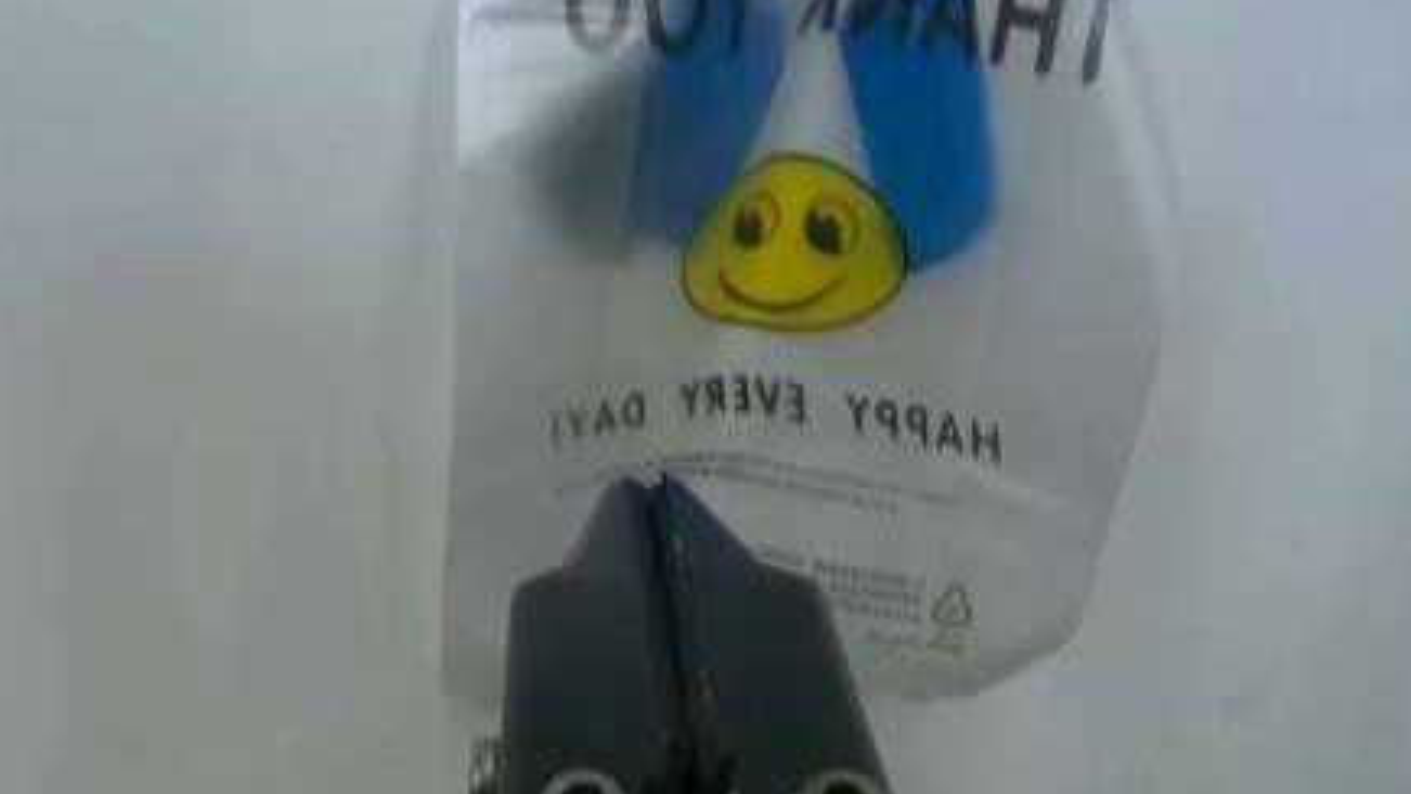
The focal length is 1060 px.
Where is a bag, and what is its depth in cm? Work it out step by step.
Position in the image: (811, 190)
Opposite edges: (458, 220), (1173, 230)
Size in pixels = √((1173 - 458)² + (230 - 220)²) = 715 px
True size ≈ 28.8 cm
Depth = focal length × true size / size in pixels = 1060 × 28.8 / 715 = 42.7 cm
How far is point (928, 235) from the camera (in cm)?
45.6
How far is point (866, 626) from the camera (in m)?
0.508
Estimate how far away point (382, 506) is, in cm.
48.6
